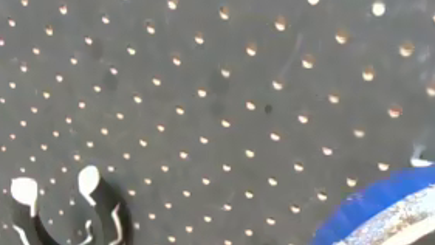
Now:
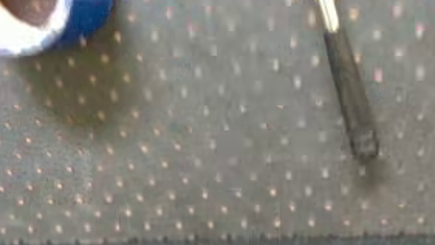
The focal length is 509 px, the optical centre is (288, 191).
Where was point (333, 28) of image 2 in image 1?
out of view
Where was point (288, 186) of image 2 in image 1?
out of view
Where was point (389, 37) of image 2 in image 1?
out of view
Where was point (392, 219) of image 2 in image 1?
out of view
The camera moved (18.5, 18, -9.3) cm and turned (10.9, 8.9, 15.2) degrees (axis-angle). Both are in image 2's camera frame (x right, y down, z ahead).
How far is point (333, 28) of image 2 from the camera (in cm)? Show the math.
Match in image 1: out of view, so can't triangulate
Depth by eye ~ 30.8 cm
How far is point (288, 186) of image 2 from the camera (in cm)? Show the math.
Match in image 1: out of view, so can't triangulate
Depth by eye ~ 36.5 cm
